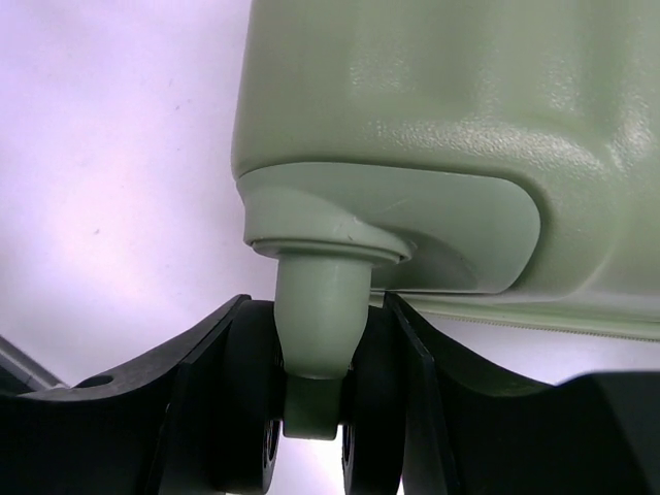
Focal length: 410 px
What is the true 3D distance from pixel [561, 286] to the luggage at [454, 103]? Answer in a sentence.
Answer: The real-world distance between pixel [561, 286] and the luggage at [454, 103] is approximately 6.0 cm.
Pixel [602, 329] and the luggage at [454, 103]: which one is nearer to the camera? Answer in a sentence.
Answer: Measured from the camera, the closer of pixel [602, 329] and the luggage at [454, 103] is the luggage at [454, 103].
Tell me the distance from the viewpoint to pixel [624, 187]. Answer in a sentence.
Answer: The distance between the lens and pixel [624, 187] is 10.1 cm.
